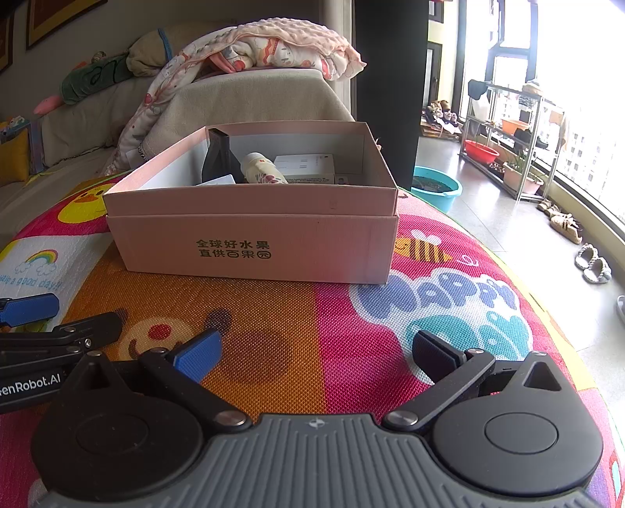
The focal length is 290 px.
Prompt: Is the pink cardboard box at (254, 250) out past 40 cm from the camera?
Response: No.

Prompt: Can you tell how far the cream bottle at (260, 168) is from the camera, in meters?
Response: The depth is 0.229 m.

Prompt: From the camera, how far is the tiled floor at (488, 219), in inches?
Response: About 55.6 in.

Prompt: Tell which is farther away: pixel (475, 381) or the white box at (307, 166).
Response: I'd go with the white box at (307, 166).

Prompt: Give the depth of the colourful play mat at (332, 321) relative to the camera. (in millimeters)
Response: 166 mm from the camera.

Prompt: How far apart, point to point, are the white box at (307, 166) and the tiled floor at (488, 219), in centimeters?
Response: Roughly 149.1 cm in a straight line.

